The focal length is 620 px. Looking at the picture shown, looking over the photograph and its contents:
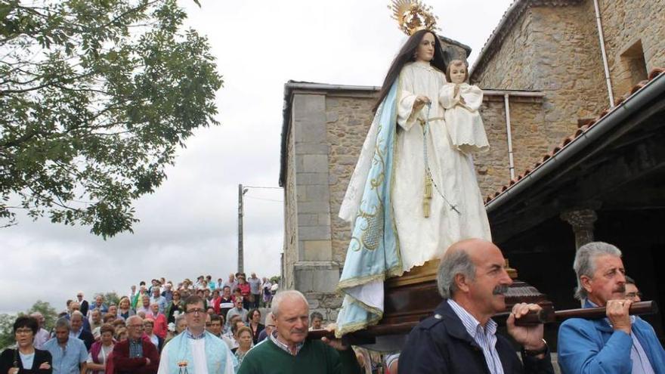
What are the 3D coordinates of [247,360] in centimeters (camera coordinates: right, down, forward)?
(-40, 82, 292)

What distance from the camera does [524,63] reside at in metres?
14.6

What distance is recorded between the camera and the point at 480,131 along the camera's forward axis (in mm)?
3410

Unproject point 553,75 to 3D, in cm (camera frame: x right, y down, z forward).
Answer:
(499, -253, 1398)

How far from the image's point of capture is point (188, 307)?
4320mm

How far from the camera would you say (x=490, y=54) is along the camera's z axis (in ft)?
54.8

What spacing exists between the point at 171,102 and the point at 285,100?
157 inches

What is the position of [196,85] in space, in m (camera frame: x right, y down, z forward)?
(-2.20, -1.65, 10.02)

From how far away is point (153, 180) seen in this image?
10.2m

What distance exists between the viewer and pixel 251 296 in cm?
1355

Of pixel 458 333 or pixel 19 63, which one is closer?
pixel 458 333

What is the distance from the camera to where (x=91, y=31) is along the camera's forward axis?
317 inches

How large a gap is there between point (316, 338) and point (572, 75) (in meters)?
12.7

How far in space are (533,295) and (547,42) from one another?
12.6 meters

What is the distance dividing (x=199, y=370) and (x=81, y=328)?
4736 mm

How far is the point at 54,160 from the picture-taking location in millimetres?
7930

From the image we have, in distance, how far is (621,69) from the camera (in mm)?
12898

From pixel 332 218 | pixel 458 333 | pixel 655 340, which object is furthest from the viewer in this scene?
pixel 332 218

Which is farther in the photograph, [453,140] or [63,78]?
[63,78]

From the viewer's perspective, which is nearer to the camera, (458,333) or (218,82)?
(458,333)

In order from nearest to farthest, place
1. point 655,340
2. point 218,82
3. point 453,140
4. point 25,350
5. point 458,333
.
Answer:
point 458,333 → point 655,340 → point 453,140 → point 25,350 → point 218,82

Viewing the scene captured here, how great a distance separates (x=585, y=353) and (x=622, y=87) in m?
12.1

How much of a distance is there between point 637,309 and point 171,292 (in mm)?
12496
